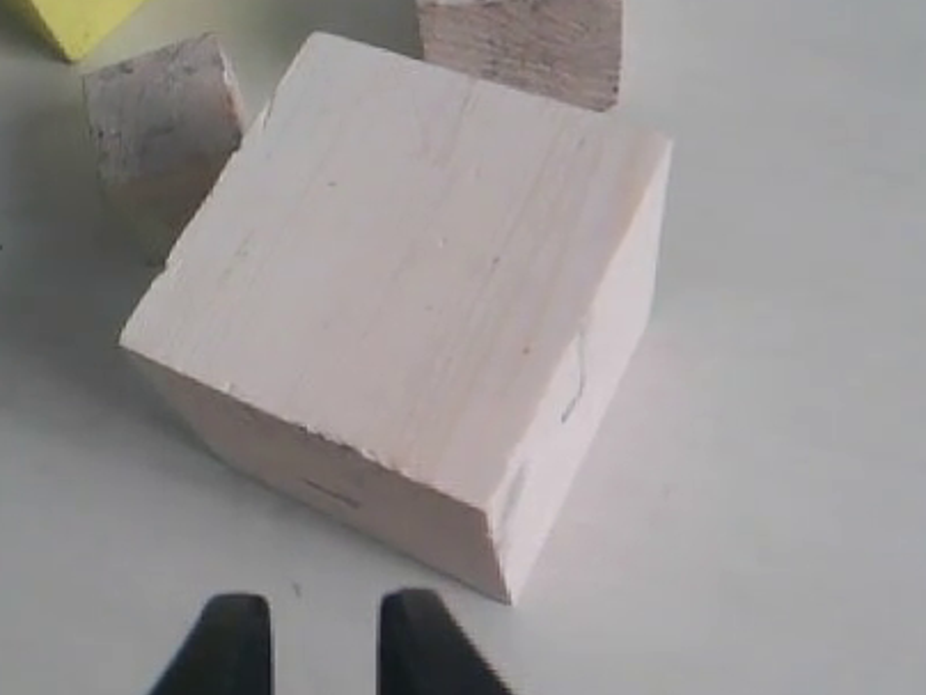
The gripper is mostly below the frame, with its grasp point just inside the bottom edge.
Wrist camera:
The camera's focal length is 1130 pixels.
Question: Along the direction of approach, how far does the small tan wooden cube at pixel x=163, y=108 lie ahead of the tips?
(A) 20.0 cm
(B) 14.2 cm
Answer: (A) 20.0 cm

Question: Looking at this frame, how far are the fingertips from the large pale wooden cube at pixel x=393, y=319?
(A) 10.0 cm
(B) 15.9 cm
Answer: (A) 10.0 cm

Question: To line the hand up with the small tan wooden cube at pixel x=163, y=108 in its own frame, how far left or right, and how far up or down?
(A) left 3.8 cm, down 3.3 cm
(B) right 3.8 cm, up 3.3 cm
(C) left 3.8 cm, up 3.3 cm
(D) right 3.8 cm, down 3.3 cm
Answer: (C) left 3.8 cm, up 3.3 cm

